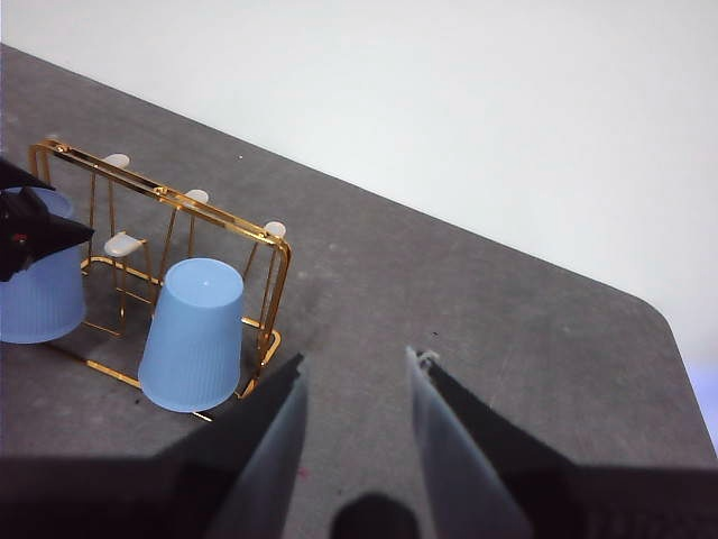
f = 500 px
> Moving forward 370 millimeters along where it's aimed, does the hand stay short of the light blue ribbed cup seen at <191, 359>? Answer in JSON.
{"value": false}
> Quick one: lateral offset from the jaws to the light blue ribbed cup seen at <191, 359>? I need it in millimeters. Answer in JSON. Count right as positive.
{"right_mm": -131}
